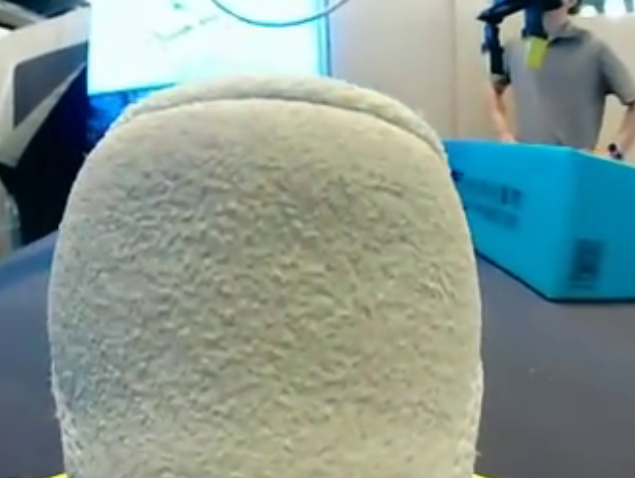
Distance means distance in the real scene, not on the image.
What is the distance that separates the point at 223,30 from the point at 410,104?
93.5 centimetres

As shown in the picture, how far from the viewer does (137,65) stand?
159.0 cm

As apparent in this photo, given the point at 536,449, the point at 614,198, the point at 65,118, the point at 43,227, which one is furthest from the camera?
the point at 43,227

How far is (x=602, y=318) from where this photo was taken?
304mm

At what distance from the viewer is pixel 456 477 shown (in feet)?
0.177

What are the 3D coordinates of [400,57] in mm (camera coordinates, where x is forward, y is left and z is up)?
(1868, -418, 904)

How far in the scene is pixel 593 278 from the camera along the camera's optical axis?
1.117 feet

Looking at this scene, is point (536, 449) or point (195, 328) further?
point (536, 449)

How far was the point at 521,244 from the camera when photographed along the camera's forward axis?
397 millimetres

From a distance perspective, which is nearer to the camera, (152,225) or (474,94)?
(152,225)

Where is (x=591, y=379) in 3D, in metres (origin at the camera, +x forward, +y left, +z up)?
(0.209, -0.178, -0.079)

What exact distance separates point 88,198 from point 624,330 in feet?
1.275

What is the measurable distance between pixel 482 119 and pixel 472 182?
1.666m

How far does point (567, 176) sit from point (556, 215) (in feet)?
0.129

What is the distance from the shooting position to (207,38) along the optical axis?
5.318 ft

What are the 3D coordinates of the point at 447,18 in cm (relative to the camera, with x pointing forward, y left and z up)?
(182.8, -67.9, 115.2)

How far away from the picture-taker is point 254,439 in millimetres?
48

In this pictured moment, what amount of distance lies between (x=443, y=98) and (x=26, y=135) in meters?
1.983

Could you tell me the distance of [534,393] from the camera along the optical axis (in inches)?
7.78

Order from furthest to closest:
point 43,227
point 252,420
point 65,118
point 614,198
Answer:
point 43,227 > point 65,118 > point 614,198 > point 252,420

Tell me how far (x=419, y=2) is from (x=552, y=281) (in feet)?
6.397

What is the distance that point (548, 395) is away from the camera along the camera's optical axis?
19.6 cm

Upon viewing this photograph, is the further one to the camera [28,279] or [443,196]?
[28,279]
